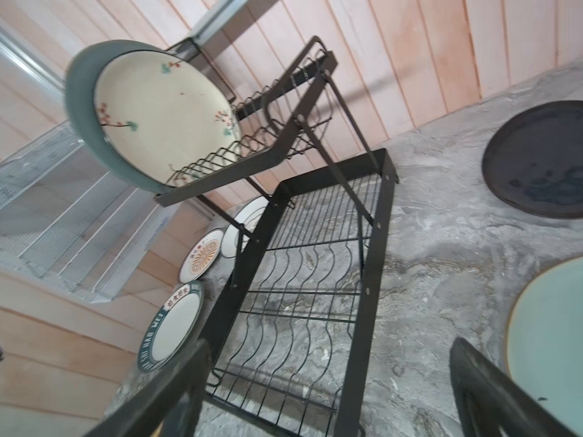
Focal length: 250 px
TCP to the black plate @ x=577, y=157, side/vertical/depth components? right: 31.9 centimeters, then up: 0.6 centimeters, then forward: 24.2 centimeters
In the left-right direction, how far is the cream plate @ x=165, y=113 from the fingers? left: 24.1 centimeters
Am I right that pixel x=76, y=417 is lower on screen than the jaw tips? yes
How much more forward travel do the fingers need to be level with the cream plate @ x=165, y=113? 33.8 centimeters
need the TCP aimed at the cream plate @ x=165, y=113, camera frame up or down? up
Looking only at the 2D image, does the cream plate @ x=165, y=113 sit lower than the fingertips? no
